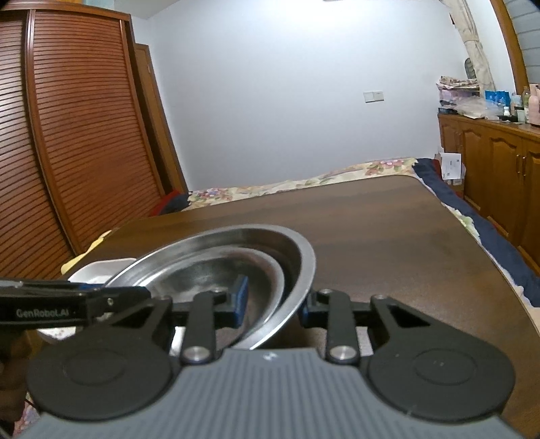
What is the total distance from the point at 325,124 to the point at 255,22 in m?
1.162

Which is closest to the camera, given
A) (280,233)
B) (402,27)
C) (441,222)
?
(280,233)

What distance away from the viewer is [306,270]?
129 mm

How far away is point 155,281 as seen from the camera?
0.194 m

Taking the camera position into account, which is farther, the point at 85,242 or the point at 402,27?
the point at 402,27

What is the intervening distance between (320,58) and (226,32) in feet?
2.968

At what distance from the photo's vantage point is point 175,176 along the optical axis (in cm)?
236.2

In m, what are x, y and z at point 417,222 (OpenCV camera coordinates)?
(0.171, 0.001, 0.257)

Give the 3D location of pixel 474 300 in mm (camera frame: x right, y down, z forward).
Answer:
(156, 61, 138)

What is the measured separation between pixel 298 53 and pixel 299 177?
1.148m

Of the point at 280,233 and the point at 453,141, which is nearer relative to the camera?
the point at 280,233

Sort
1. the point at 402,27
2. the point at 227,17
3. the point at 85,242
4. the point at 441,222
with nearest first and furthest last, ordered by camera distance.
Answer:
the point at 441,222 → the point at 85,242 → the point at 402,27 → the point at 227,17

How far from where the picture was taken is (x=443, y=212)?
0.258m

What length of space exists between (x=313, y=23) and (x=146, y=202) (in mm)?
1945

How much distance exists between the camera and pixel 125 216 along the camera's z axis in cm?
112.0

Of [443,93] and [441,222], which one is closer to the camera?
[441,222]

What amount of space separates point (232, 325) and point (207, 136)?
243.0 centimetres

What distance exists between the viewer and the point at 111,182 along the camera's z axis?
1039mm

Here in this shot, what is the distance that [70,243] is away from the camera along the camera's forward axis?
0.783 meters

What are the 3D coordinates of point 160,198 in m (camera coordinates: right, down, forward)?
(-0.677, -0.142, 1.412)

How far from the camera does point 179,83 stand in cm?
208.0

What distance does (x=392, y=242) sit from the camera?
0.240 metres

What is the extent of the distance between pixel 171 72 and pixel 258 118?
1063mm
